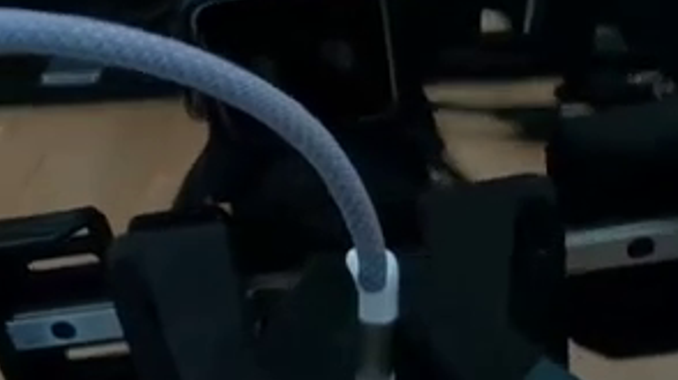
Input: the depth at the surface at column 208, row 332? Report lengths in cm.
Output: 13.8 cm or so.
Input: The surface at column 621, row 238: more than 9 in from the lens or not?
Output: nope
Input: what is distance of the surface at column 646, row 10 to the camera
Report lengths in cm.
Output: Somewhere near 64.3 cm.
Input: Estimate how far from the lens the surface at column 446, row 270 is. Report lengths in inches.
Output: Maybe 5.5 in.
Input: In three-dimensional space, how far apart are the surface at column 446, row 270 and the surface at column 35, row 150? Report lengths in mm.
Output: approx 421 mm
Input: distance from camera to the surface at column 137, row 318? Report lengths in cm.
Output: 14.7 cm from the camera.
